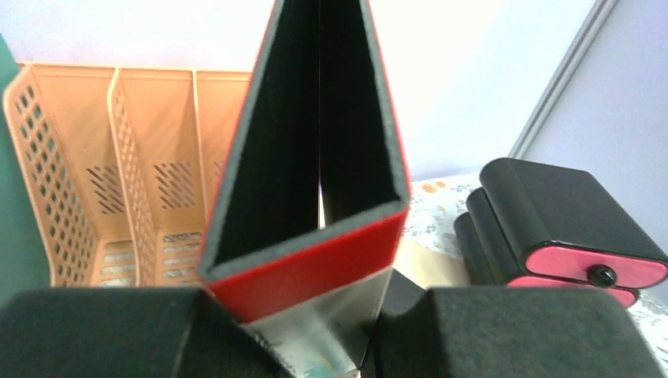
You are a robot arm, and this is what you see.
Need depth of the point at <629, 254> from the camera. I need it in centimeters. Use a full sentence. The depth of the point at <629, 254> is 41.0 cm.
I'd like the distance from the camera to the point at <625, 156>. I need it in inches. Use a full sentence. The point at <625, 156> sits 27.1 in from the camera.
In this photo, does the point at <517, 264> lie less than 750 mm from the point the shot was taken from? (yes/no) yes
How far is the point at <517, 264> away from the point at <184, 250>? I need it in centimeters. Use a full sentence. A straight line from the point at <517, 264> to the point at <184, 250> would be 48.2 cm long.
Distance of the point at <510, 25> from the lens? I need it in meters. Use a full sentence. From the lens, the point at <510, 25> is about 0.618 m away.
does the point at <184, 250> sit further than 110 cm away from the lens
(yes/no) no
